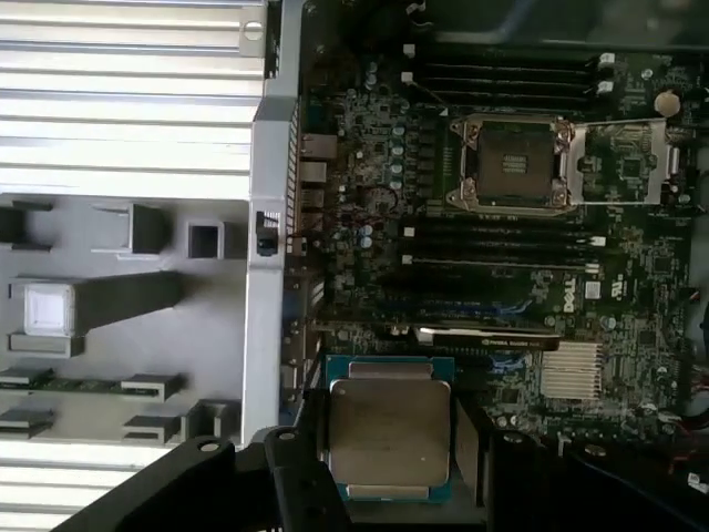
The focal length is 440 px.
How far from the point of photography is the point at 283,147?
19.3cm

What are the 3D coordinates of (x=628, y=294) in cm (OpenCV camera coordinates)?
(21.7, 1.8, 34.5)

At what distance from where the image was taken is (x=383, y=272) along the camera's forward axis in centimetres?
34.6

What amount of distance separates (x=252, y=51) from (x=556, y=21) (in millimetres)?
227

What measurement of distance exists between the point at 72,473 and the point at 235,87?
366 millimetres

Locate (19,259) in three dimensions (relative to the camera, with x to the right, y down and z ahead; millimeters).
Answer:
(-283, -10, 365)

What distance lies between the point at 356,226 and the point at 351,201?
0.066ft

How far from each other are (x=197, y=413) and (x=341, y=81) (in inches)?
11.36

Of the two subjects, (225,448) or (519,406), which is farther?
(519,406)

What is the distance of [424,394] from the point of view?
154 millimetres

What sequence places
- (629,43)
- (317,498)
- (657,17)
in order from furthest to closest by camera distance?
(629,43) > (657,17) > (317,498)

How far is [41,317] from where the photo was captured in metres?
0.227

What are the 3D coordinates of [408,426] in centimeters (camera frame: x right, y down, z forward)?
(1.9, 5.5, 15.4)

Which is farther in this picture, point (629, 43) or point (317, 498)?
point (629, 43)

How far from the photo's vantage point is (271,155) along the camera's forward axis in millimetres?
193

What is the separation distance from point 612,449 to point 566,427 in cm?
27.4

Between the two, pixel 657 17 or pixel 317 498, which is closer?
pixel 317 498

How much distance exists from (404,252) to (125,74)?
27.7 centimetres

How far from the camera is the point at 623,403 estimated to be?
0.348m

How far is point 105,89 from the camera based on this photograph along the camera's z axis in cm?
36.5

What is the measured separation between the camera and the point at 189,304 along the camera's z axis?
36.5 cm

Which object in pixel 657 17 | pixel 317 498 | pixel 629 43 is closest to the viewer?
pixel 317 498

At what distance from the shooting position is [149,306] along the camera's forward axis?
0.321m
